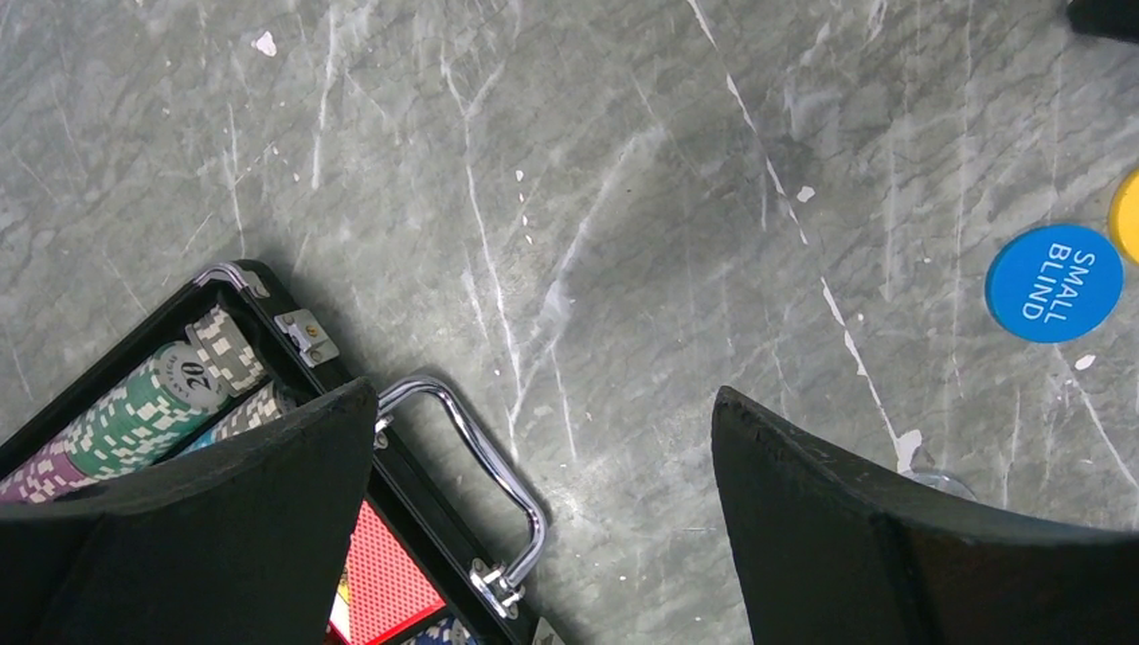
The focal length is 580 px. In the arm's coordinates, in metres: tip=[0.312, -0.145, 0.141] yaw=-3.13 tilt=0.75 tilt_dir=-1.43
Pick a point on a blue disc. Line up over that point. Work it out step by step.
Blue disc: at (1053, 282)
Going straight down, the gripper lands at: (589, 325)
Error right in the picture ≈ 0.197 m
Error up in the picture ≈ 0.025 m
Picture right, in the arm's axes = (cos(yaw), sin(yaw)) = (cos(-3.13), sin(-3.13)) = (-1.000, -0.012)
Picture up, in the arm's axes = (-sin(yaw), cos(yaw)) = (0.012, -1.000)
Move = error right · picture right + error up · picture up = 0.197 · (-1.000, -0.012) + 0.025 · (0.012, -1.000) = (-0.197, -0.027) m
New position = tip + move = (0.312, -0.145) + (-0.197, -0.027) = (0.115, -0.172) m
Distance to move = √((-0.197)² + (-0.027)²) = 0.199 m
Already lined up (within 0.02 m)? 0.199 ≥ 0.02, so no
